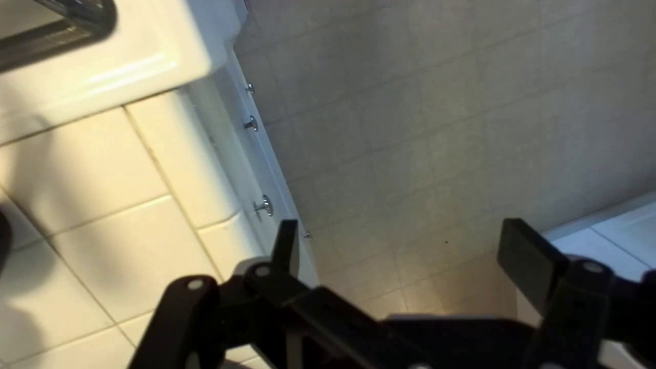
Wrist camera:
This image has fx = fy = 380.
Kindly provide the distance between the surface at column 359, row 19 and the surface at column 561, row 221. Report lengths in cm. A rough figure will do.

Roughly 134 centimetres in a straight line.

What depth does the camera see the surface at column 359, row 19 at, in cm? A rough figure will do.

Looks like 120 centimetres.

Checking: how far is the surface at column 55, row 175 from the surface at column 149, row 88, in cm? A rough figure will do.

Best guess: 11 centimetres.

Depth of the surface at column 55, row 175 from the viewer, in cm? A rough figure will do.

It's about 30 centimetres away.

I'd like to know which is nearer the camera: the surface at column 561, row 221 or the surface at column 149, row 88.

That would be the surface at column 149, row 88.

